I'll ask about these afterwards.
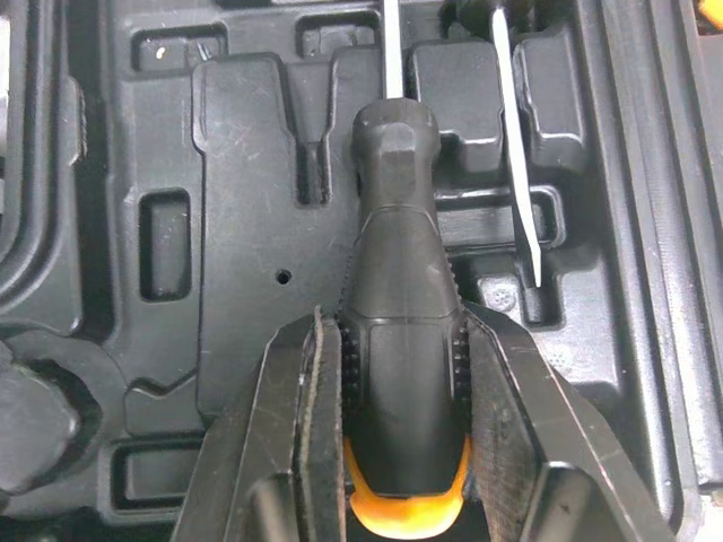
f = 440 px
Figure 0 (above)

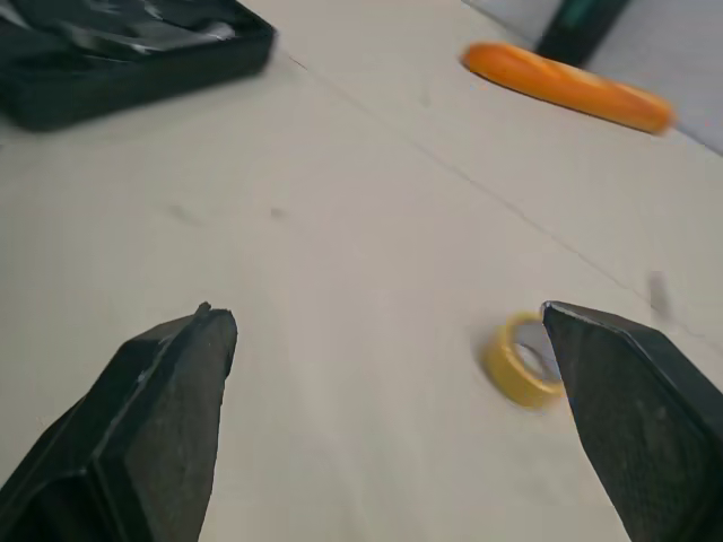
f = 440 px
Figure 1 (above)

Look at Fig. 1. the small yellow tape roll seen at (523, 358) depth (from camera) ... 22 centimeters
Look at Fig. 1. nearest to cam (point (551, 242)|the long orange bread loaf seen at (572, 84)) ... point (551, 242)
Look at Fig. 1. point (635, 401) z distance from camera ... 7 centimeters
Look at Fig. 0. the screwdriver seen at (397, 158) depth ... 8 centimeters
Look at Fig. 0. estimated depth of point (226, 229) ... 11 centimeters
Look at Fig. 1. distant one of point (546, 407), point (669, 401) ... point (546, 407)
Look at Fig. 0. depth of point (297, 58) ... 13 centimeters
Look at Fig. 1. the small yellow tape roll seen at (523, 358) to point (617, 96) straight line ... 42 centimeters
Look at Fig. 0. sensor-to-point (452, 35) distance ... 13 centimeters
